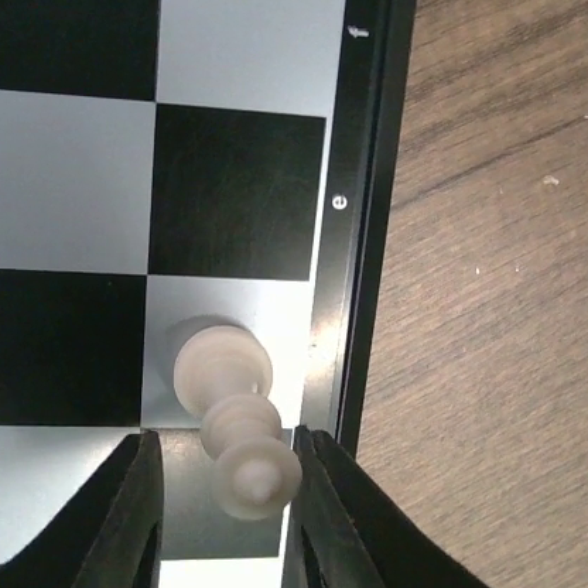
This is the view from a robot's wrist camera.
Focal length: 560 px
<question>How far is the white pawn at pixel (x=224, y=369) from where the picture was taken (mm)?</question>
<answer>Its depth is about 96 mm.</answer>
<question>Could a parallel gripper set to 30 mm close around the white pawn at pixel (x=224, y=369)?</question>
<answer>yes</answer>
